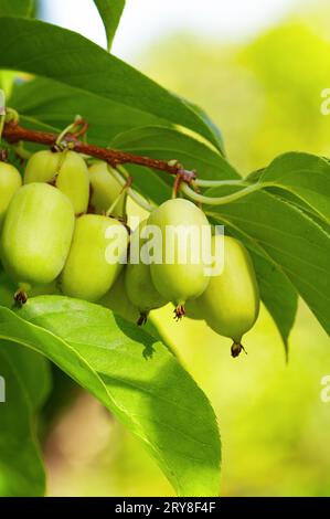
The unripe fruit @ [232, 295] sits 327 mm from the camera.
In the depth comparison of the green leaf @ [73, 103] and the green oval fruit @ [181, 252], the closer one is the green oval fruit.
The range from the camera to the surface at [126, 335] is 332 mm.
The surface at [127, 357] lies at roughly 331 mm from the camera.
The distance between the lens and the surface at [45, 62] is 366 mm.
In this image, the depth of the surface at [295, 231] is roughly 327 mm.
